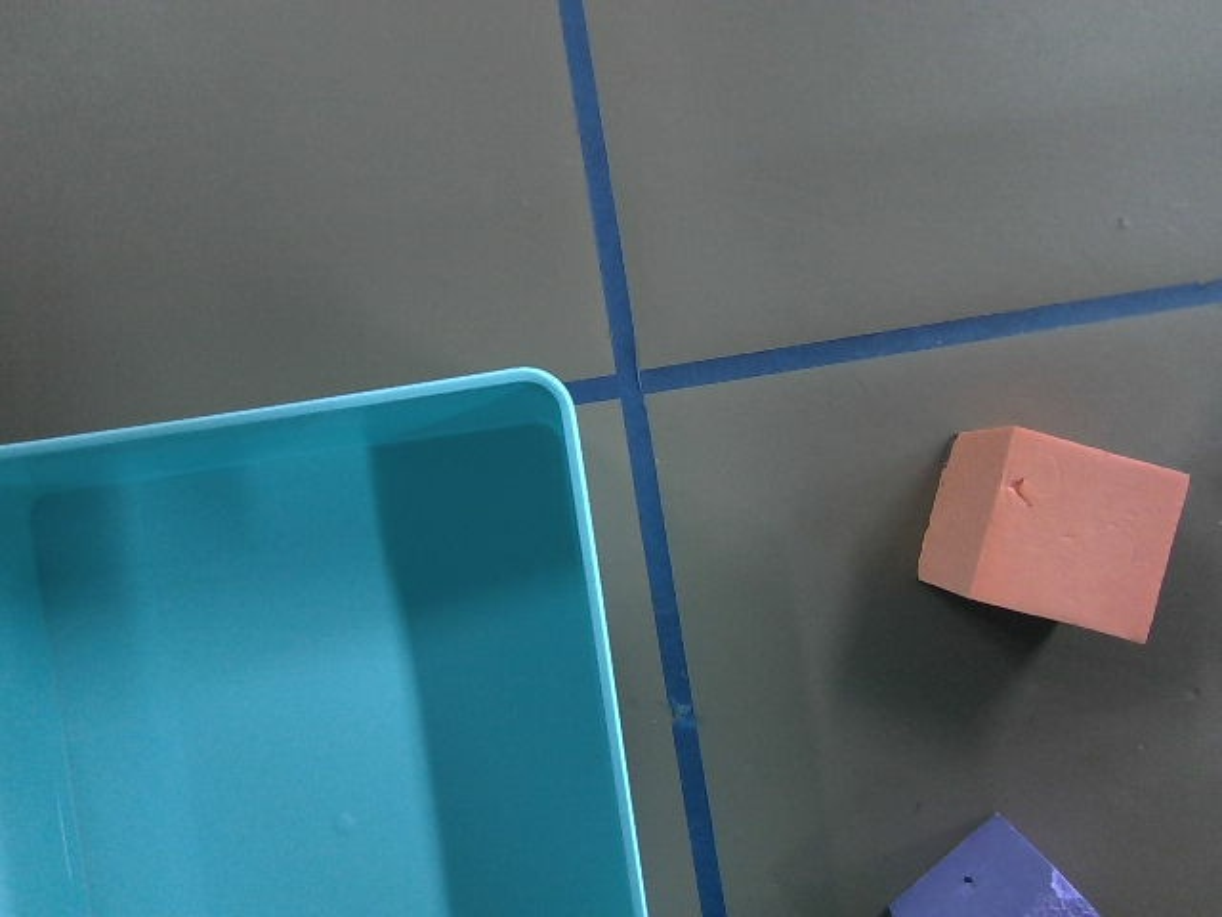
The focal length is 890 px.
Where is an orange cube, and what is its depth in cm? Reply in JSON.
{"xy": [1051, 526], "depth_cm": 30.2}
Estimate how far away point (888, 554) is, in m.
0.36
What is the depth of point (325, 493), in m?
0.36
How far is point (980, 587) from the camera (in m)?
0.30
